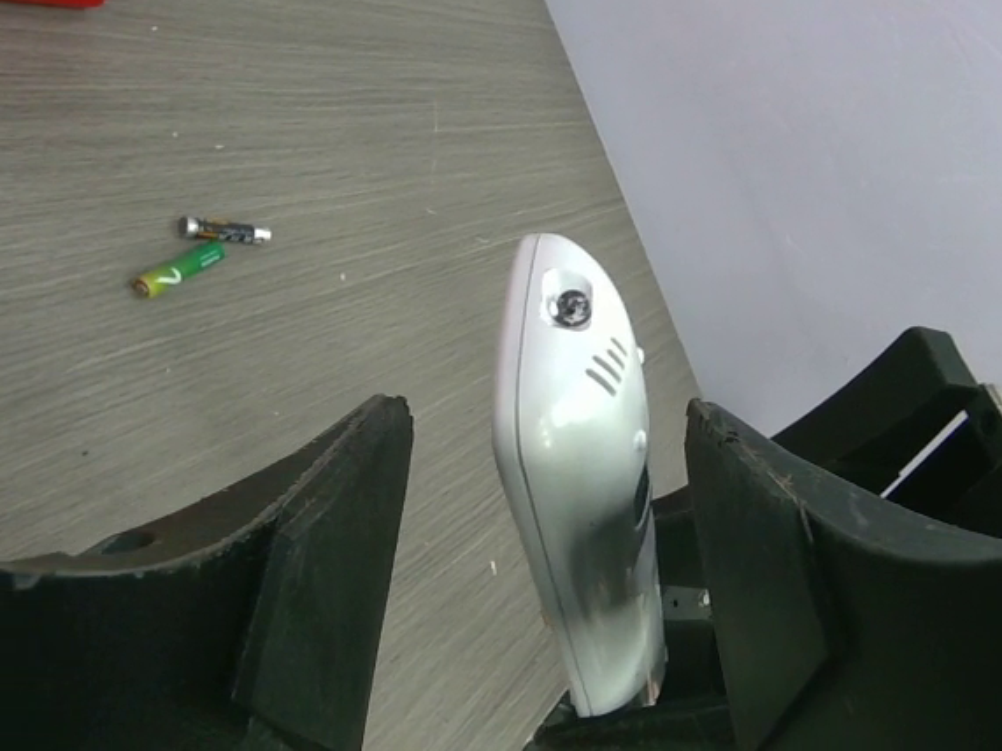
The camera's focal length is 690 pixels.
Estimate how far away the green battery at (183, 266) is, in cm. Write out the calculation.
Physical size ≈ 4.2 cm
Edges: (136, 291), (222, 247)
Size in pixels = √((222 - 136)² + (291 - 247)²) = 97 px
Distance from the camera = focal length · physical size / size in pixels = 690 · 4.2 / 97 = 29.9 cm
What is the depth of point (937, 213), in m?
0.592
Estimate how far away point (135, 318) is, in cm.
29.4
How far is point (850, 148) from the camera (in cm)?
61.2
